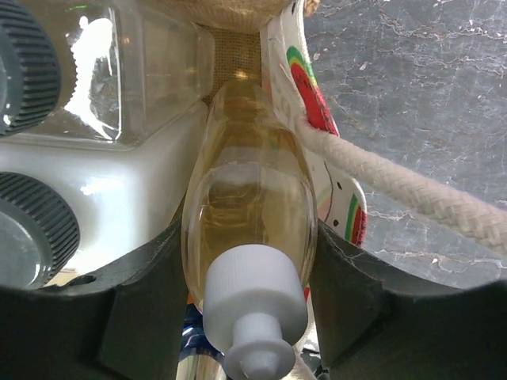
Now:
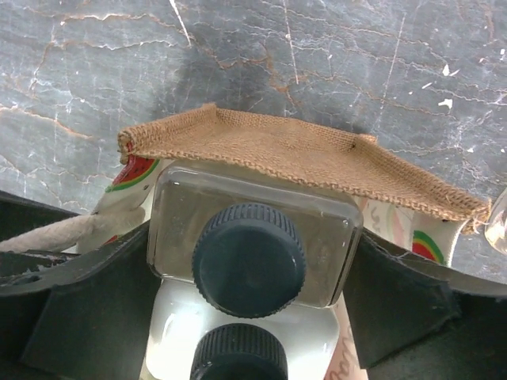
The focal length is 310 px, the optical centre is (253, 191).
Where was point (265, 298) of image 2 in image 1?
moved
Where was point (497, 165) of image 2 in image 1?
[420, 15]
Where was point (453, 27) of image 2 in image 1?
out of view
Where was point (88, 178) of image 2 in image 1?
out of view
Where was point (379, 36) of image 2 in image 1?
out of view
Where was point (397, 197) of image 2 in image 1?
moved
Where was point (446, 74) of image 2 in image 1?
out of view
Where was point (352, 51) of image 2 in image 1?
out of view
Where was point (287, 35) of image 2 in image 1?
out of view
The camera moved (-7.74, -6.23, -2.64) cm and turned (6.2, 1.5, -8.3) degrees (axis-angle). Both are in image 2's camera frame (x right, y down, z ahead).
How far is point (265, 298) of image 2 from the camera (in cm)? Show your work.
In image 1: it moved, so can't triangulate
Depth by eye ≈ 9.1 cm
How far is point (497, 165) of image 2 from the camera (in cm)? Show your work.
In image 1: (420, 15)
Lens distortion: small
With the camera's turn undone = (420, 15) rotated by (-6.2, -1.5, 8.3) degrees = (422, 82)
Parallax in y = 82 - 165 = -83 px
Pixels from centre = 82 - 191 = -109 px
Depth = (focal length × move down - pixels from centre × move ahead) / parallax = (310 × (-6.23) - (-109) × (-2.64)) / (-83) = (-1931.3 - 287.76) / (-83) = -2219.06 / (-83) = 26.7 cm
